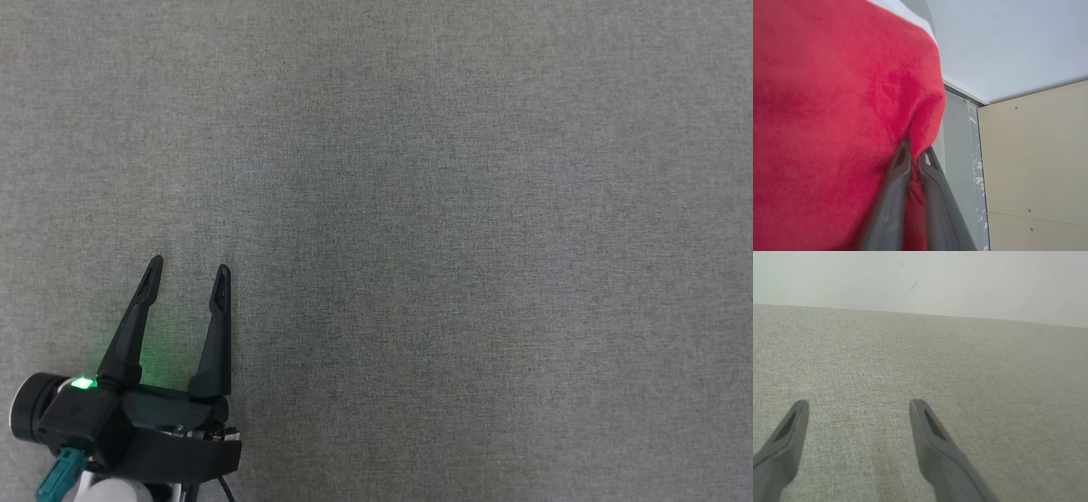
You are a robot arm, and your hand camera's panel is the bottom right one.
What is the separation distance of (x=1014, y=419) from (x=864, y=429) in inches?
4.12

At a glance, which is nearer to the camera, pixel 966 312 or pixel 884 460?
pixel 884 460

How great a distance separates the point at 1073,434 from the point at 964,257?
42.4cm

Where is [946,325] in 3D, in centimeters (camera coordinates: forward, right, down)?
(33.0, 2.9, -6.2)

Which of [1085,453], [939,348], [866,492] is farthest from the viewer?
[939,348]

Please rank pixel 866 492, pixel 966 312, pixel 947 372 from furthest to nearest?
1. pixel 966 312
2. pixel 947 372
3. pixel 866 492

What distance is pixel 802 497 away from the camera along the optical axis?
9.4 cm

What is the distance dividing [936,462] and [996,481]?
7.1 centimetres

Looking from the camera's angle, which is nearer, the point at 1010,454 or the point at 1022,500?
the point at 1022,500

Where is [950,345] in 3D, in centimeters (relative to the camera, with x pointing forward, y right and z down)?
(26.8, 2.8, -3.0)

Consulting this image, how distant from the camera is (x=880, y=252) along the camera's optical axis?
1.481 feet

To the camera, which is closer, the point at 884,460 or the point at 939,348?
the point at 884,460

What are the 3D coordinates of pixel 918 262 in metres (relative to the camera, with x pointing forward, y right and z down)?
(0.492, -0.008, -0.208)

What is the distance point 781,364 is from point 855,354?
60 mm

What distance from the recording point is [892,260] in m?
0.468

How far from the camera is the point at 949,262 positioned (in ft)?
1.695

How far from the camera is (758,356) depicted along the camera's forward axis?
0.531ft

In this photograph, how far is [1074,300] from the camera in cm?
69.8

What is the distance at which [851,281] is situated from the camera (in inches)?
17.90

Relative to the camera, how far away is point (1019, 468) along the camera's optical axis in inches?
5.91

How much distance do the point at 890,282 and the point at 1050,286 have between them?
372 mm

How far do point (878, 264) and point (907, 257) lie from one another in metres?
0.055

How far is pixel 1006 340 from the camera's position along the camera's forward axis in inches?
12.81
